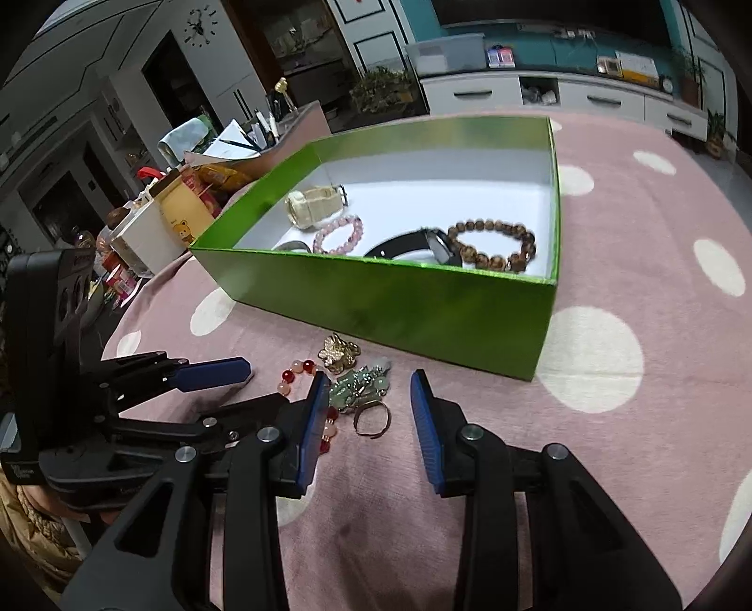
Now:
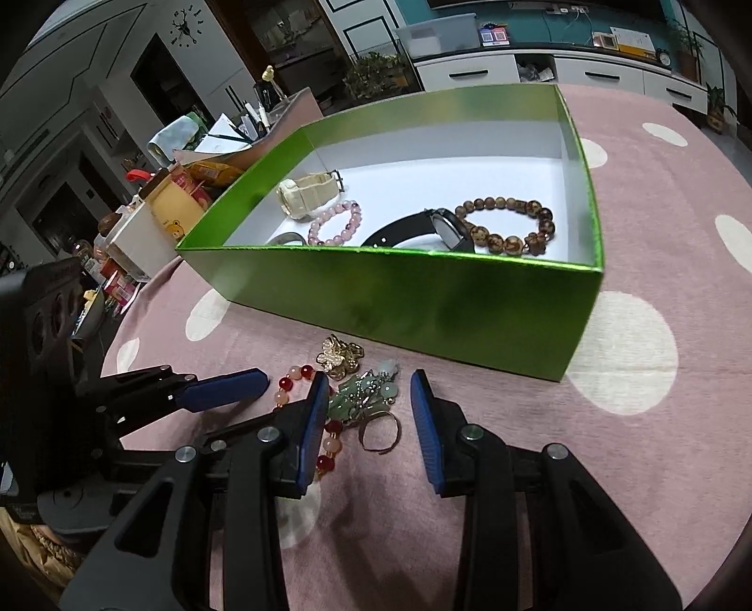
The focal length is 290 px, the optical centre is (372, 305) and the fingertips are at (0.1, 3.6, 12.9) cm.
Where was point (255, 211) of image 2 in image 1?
[264, 218]
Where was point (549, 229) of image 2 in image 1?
[530, 250]
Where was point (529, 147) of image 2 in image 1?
[521, 173]
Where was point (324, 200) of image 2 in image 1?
[329, 213]
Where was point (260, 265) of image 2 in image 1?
[268, 268]
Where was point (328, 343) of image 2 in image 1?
[330, 340]
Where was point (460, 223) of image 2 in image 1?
[451, 242]
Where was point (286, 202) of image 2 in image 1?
[293, 212]
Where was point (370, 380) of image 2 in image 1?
[366, 373]
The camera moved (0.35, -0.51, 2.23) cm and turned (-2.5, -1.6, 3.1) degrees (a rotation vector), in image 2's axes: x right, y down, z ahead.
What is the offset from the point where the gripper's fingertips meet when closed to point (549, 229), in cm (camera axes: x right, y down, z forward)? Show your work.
Match in image 1: (530, 250)
Lens distortion: too large to triangulate
Depth by eye ~ 14.5 cm
Right of the camera ~ 10.6 cm
Down from the camera ~ -4.5 cm
From the fingertips = (right, down, depth) - fingertips = (10.6, -4.5, 14.5) - (0.1, 3.6, 12.9) = (10.5, -8.1, 1.6) cm
Between the fingers? no
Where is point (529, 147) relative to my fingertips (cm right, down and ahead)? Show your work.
Match in image 1: (521, 173)
Lens distortion: too large to triangulate
Depth by eye ~ 19.7 cm
Right of the camera ~ 13.7 cm
Down from the camera ~ -13.7 cm
From the fingertips = (right, down, depth) - fingertips = (13.7, -13.7, 19.7) - (0.1, 3.6, 12.9) = (13.6, -17.3, 6.8) cm
Between the fingers? no
